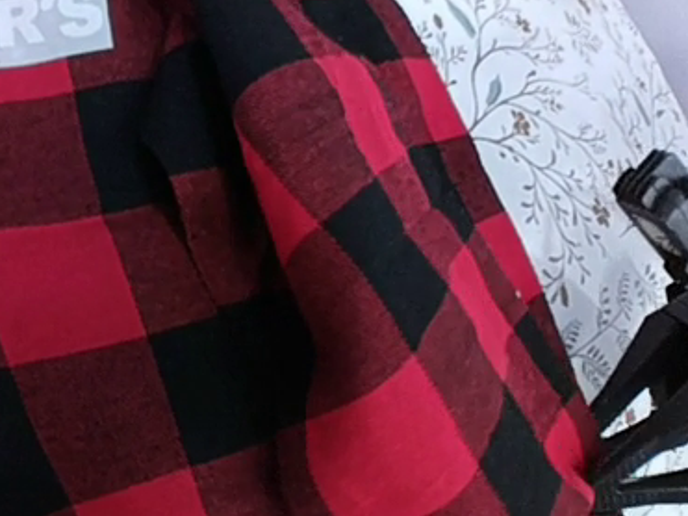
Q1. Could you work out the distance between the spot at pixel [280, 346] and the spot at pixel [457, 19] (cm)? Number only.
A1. 22.8

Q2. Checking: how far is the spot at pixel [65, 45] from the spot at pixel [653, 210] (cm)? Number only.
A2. 19.7

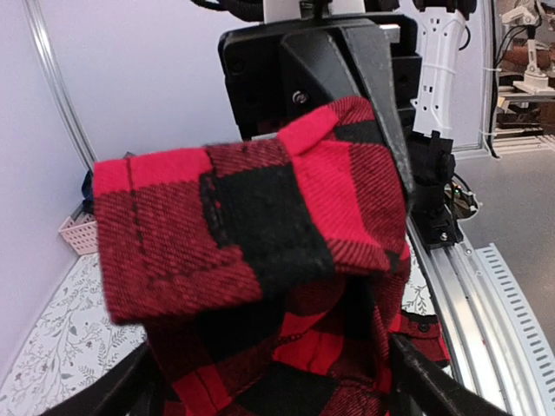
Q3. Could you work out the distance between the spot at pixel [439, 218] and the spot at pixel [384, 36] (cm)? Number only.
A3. 41.4

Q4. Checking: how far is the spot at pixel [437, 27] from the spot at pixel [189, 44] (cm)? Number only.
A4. 47.6

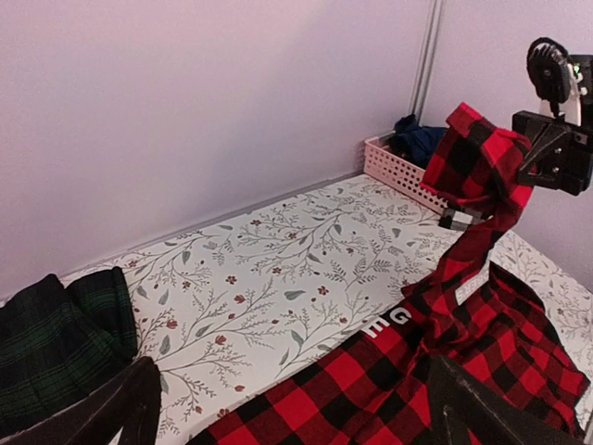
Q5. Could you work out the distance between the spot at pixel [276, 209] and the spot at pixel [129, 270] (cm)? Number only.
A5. 30.5

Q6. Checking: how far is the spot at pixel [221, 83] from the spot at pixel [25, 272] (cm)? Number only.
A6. 46.8

